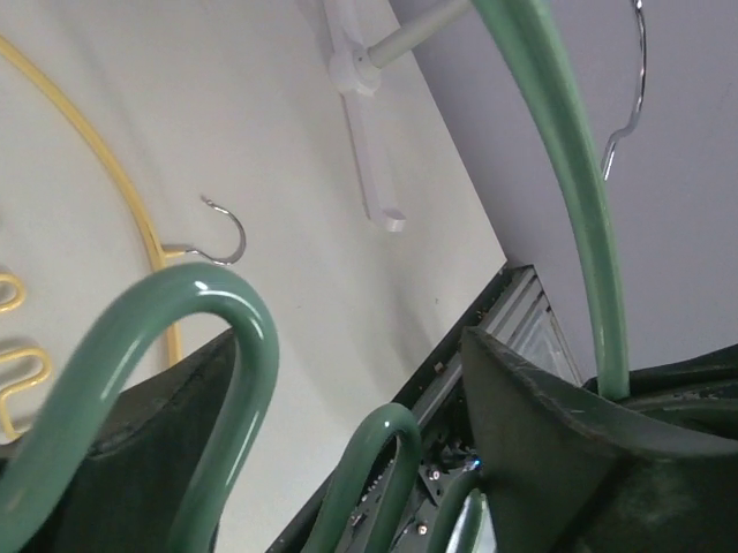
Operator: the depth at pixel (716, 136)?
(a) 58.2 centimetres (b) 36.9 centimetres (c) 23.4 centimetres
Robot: (a) 58.2 centimetres
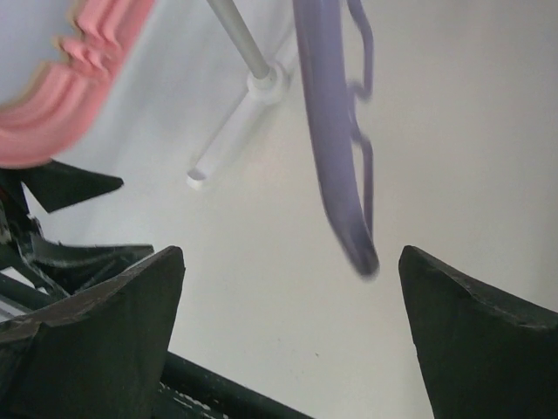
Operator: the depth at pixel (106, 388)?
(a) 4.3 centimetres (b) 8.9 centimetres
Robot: (b) 8.9 centimetres
